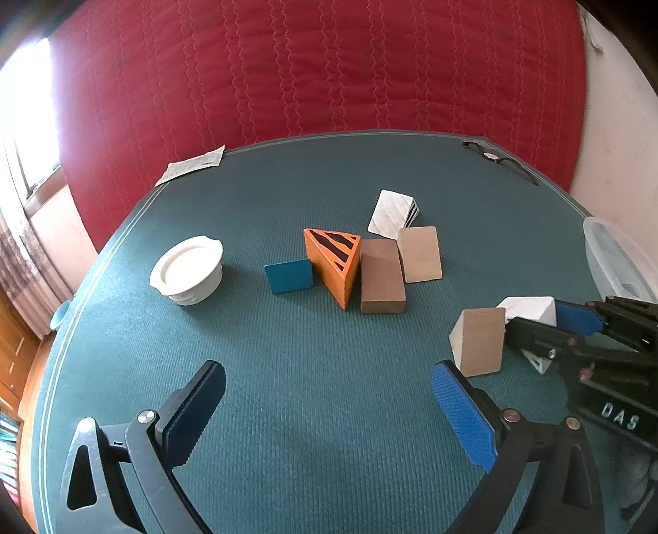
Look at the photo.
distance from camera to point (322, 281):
17.6 cm
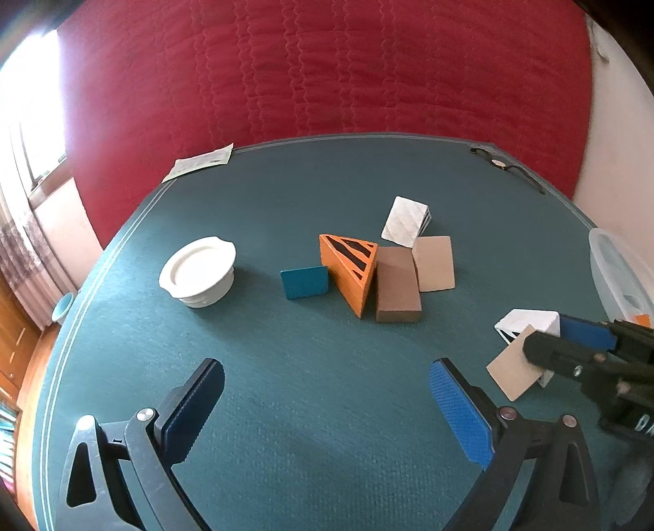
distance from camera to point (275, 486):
9.2 cm
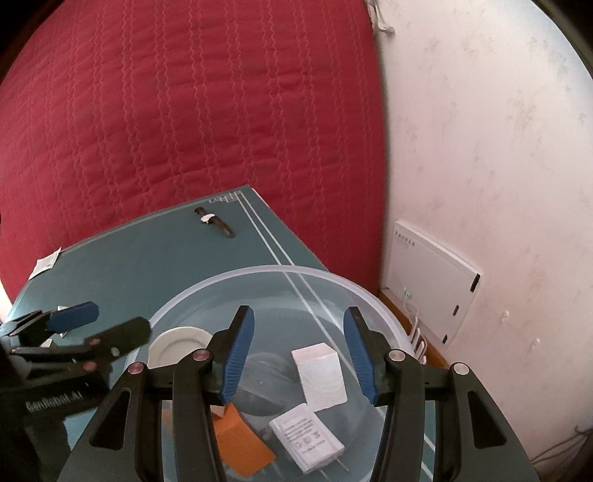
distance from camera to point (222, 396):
6.0 cm
